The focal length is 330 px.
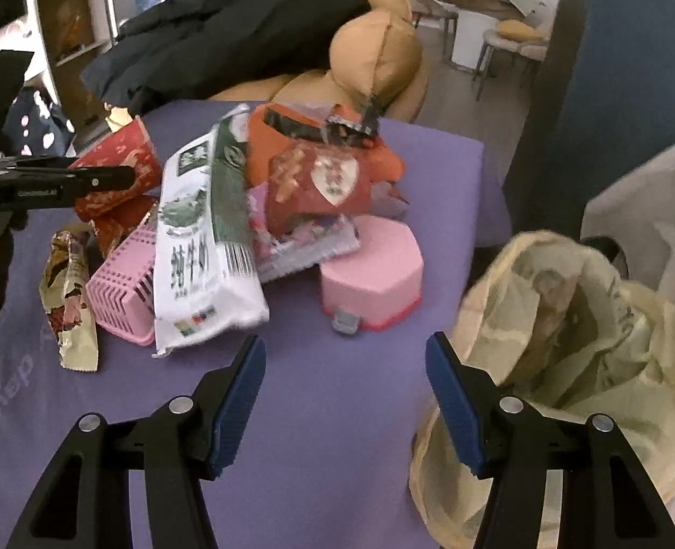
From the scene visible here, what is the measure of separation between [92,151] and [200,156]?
0.101 meters

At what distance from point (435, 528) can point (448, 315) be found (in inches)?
5.56

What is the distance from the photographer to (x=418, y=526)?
0.491ft

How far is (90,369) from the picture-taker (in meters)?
0.167

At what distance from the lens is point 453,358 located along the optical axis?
0.313 feet

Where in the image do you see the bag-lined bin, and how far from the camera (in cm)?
(587, 326), 24.5 cm

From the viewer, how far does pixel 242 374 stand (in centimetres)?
9.1

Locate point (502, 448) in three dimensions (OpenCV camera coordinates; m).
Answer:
(0.037, 0.041, 0.062)

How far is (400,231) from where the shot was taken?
20.0 centimetres

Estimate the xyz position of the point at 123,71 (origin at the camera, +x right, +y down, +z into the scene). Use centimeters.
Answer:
(-46.8, -42.9, 50.5)

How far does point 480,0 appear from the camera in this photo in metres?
1.689

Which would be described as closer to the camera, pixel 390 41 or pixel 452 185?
pixel 452 185

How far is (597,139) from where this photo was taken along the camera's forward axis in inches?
11.29

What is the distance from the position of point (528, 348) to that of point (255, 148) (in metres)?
0.269

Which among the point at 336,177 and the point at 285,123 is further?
the point at 285,123

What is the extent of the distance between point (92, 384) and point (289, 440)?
0.139m

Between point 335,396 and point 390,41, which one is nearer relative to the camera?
point 335,396

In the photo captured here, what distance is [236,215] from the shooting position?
174mm
